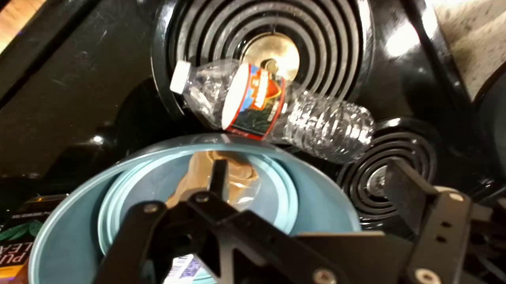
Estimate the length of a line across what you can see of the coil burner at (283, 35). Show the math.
Actual size ≈ 19.4 cm
Opposite edges: (182, 13), (361, 53)
Size in the image = √((361 - 182)² + (53 - 13)²) = 183 px
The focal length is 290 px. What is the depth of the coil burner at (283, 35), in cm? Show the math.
Depth = focal length · actual size / size in the image = 290 · 19.4 / 183 = 30.7 cm
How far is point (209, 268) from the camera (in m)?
0.108
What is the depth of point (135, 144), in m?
0.329
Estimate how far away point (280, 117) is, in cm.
26.8
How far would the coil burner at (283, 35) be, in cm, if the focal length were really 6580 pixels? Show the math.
Depth = focal length · actual size / size in the image = 6580 · 19.4 / 183 = 697.6 cm
